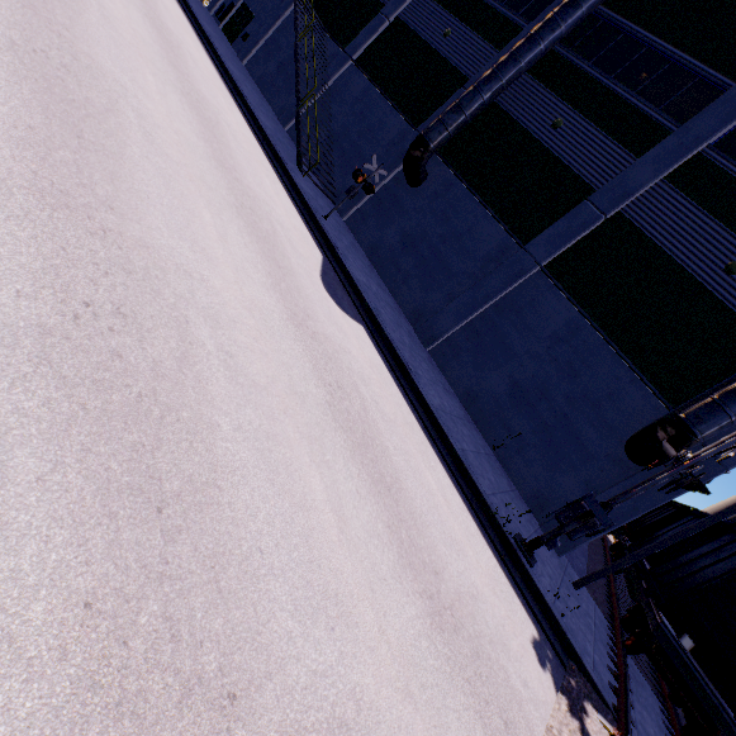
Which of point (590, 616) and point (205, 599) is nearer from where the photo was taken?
point (205, 599)

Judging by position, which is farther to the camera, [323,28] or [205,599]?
[323,28]

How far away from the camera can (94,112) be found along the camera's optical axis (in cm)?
599

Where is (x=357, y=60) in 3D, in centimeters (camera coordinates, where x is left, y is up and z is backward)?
(51, 1602, -2121)

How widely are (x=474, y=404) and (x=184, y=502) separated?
40.0 feet

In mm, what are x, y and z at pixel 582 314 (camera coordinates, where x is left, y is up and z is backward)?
(-7007, 1736, -13093)

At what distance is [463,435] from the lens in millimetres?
11413

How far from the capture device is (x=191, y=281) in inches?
207

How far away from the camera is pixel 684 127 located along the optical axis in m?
12.7

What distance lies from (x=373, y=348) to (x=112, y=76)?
731 cm

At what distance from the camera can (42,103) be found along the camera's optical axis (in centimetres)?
502

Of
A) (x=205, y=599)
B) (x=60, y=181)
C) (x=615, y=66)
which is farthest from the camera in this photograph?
(x=615, y=66)

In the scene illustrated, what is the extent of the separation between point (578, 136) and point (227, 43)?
24.0 meters

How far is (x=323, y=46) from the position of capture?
22859 mm

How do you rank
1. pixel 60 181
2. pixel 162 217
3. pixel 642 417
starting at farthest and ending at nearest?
pixel 642 417 → pixel 162 217 → pixel 60 181

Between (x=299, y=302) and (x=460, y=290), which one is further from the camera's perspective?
(x=460, y=290)

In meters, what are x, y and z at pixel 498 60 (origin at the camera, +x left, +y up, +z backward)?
(-4.91, 11.56, -15.17)

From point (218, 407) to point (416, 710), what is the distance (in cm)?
343

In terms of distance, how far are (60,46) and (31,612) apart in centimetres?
821

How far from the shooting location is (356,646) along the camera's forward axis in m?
3.64

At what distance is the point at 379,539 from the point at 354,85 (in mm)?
23015

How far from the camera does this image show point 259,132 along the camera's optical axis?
16.3m

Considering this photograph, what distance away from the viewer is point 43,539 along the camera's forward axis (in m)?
2.29
